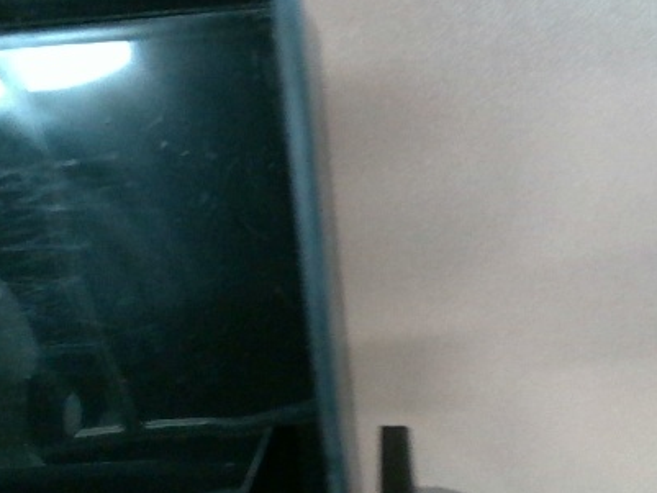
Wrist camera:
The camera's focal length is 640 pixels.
Question: Depth to the point at (631,89), please. Answer in inches. Digits only.
Answer: 7.2

Question: hey which is further back, the point at (607,433) or the point at (169,71)
Answer: point at (607,433)

Question: the depth at the point at (328,23)? Answer in inches. Digits only.
Answer: 7.4

Question: Distance of the point at (108,384) from camera < 5 inches?
Answer: no

Question: Is it more than 13 inches from the camera to the point at (656,172)?
Answer: no

Question: Checking: how far is the point at (108,384) from the point at (169,71)? Answer in inches. Digits only.
Answer: 4.1

Question: how far away is the point at (33,357) from the camera in this shot
Answer in inches. Digits only.
Answer: 8.6

